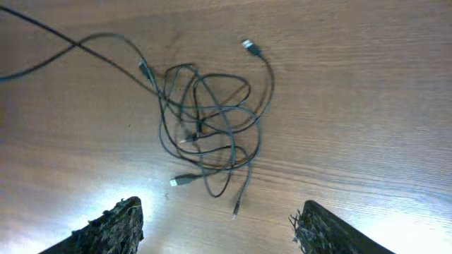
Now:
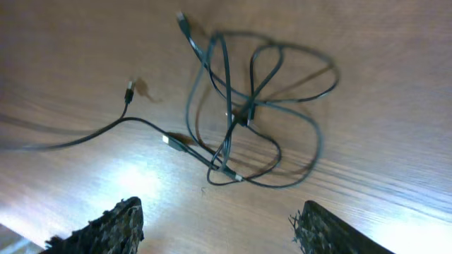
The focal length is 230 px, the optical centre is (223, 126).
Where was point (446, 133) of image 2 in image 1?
[322, 125]
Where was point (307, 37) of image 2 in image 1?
[227, 70]
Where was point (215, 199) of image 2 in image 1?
[177, 202]
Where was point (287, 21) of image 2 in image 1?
[213, 60]
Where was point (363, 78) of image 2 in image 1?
[266, 93]
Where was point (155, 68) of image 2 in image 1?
[125, 102]
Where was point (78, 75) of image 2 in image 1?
[64, 113]
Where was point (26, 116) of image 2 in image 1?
[17, 153]
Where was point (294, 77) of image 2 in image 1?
[222, 97]
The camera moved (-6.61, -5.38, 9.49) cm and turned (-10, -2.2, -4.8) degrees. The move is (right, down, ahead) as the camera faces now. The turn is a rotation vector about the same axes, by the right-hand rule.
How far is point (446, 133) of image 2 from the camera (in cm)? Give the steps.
In image 1: (322, 125)
Lens distortion: small
Corrected for the turn = (322, 125) rotated by (10, 2.2, 4.8) degrees = (335, 93)
Parallax in x = 335 − 446 = -111 px
Pixels from centre = 335 − 223 = 112 px
Depth = (focal length × move right − pixels from centre × move ahead) / parallax = (230 × (-6.61) − 112 × 9.49) / (-111) = (-1520.3 − 1062.88) / (-111) = -2583.18 / (-111) = 23.3 cm
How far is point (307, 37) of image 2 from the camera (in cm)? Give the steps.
In image 1: (227, 70)
Lens distortion: small
Corrected for the turn = (227, 70) rotated by (10, 2.2, 4.8) degrees = (243, 26)
Parallax in x = 243 − 307 = -64 px
Pixels from centre = 243 − 223 = 20 px
Depth = (focal length × move right − pixels from centre × move ahead) / parallax = (230 × (-6.61) − 20 × 9.49) / (-64) = (-1520.3 − 189.8) / (-64) = -1710.1 / (-64) = 26.7 cm
